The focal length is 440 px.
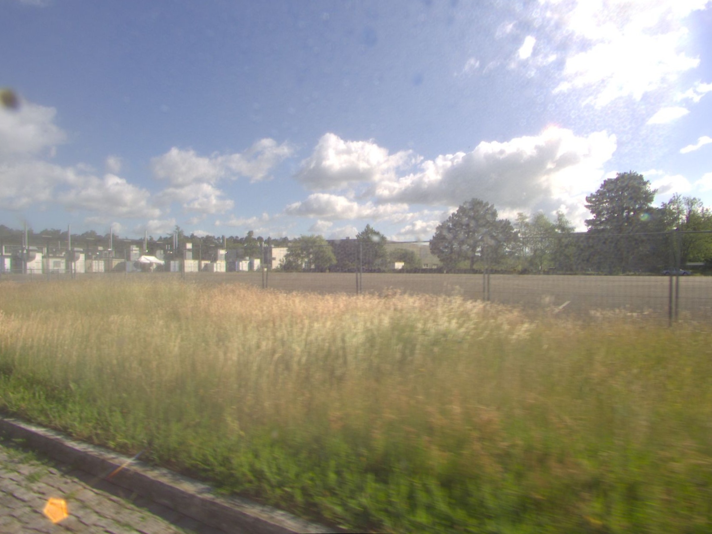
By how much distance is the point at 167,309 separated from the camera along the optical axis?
9301 millimetres

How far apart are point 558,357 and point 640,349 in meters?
1.13

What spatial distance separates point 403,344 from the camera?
5294 millimetres

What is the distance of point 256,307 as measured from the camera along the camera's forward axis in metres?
8.59

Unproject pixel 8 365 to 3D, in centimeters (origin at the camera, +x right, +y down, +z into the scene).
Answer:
(-448, 122, 544)

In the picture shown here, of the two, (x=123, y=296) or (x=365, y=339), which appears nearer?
(x=365, y=339)

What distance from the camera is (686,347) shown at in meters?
5.15

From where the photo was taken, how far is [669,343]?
5492mm

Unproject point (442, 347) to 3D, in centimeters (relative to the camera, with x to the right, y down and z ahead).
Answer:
(96, 87, 495)

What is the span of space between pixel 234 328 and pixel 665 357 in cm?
565

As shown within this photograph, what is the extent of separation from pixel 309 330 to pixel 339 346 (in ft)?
3.63

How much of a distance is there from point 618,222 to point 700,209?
567 inches

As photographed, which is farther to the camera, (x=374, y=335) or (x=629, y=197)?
(x=629, y=197)

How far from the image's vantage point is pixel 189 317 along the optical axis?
7.95 meters

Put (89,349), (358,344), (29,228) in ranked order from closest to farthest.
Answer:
(358,344) → (89,349) → (29,228)

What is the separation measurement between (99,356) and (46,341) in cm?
167

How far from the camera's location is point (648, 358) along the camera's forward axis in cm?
515

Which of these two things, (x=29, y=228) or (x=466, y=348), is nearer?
(x=466, y=348)

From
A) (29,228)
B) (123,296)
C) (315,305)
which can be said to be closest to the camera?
(315,305)

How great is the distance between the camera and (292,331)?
261 inches

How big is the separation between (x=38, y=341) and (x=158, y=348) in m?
1.98

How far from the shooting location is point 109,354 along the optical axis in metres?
5.42

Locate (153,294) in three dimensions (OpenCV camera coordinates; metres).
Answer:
(-5.44, 0.70, 11.50)
